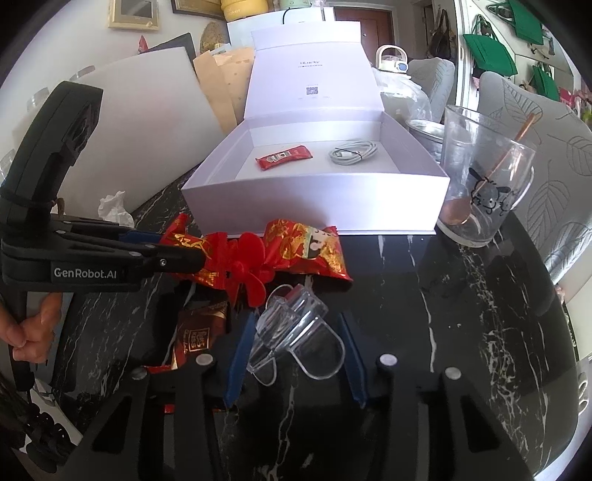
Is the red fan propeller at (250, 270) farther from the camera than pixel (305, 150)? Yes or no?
No.

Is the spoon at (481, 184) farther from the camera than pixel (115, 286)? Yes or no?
Yes.

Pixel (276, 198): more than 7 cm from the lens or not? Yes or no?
Yes.

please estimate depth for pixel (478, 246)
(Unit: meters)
Maybe 0.158 m.

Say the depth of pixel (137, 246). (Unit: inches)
That's 4.2 in.

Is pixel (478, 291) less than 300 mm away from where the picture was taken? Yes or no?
Yes.

